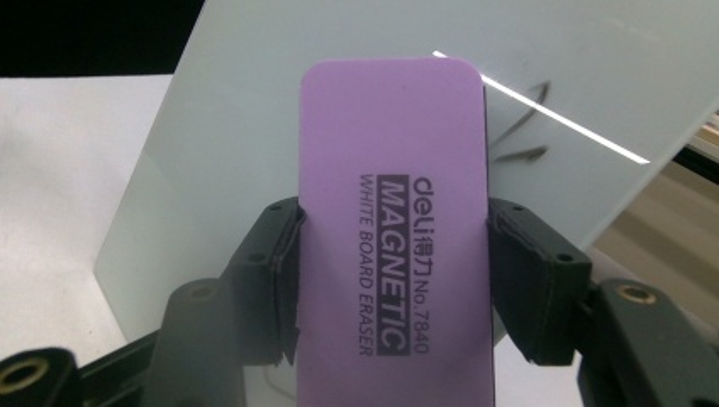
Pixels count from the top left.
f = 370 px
Question: In the actual world, the eraser at (394,128) is how far from pixel (300,128) in centimeters?
Answer: 2.3

Question: Which has the larger distance to the camera, pixel (273,19) or pixel (372,99)?
Answer: pixel (273,19)

Question: closest to cam between pixel (594,139) and pixel (339,146)?
Answer: pixel (339,146)

